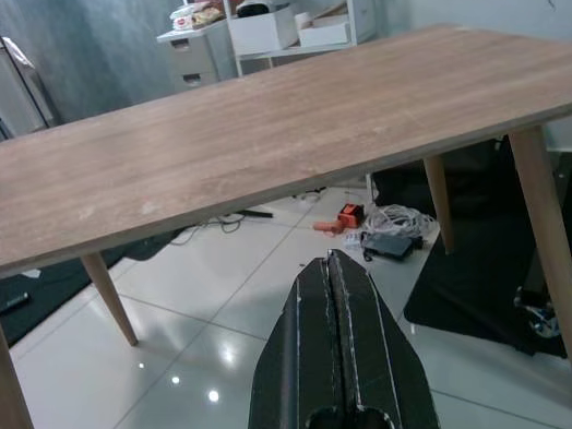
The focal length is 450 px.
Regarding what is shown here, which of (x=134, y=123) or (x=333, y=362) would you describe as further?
(x=134, y=123)

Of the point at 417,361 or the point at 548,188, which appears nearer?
the point at 417,361

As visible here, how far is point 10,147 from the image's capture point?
980 mm

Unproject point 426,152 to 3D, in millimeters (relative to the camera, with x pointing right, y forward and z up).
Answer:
(157, 494, 70)

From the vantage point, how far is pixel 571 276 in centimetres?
72.1

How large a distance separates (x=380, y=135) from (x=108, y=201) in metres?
0.358

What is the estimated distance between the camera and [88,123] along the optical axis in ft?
3.289

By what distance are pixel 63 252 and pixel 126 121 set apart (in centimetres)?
50.6

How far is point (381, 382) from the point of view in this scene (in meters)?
0.069

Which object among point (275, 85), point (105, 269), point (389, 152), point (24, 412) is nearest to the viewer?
point (389, 152)

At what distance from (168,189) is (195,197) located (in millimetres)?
59

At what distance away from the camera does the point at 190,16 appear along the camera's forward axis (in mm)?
1751

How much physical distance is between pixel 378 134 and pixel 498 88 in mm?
190

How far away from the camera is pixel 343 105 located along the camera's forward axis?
683 millimetres

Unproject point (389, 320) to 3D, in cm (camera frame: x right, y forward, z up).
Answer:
(1.9, 8.0, -1.9)

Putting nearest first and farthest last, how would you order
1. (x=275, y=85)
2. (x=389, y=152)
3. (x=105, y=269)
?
(x=389, y=152) < (x=275, y=85) < (x=105, y=269)

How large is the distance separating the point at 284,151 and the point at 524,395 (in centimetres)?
78.3

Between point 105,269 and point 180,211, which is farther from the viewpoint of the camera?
point 105,269

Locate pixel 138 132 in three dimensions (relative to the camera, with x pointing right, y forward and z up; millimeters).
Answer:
(-281, 846, 156)

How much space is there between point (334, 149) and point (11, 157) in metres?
0.732

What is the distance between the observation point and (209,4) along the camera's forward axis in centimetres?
179.2

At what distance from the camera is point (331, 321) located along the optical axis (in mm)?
83

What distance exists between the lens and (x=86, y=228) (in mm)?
524
